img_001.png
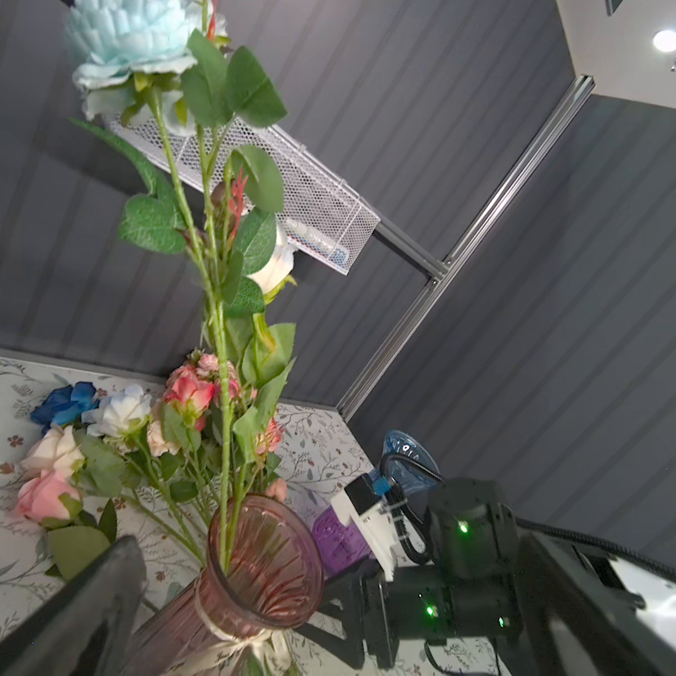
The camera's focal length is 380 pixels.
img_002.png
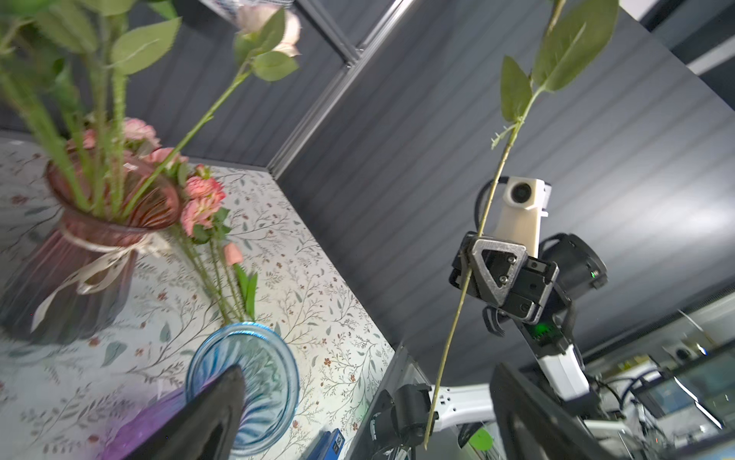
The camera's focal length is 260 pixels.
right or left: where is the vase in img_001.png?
Left

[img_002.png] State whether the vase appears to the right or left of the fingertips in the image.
Left

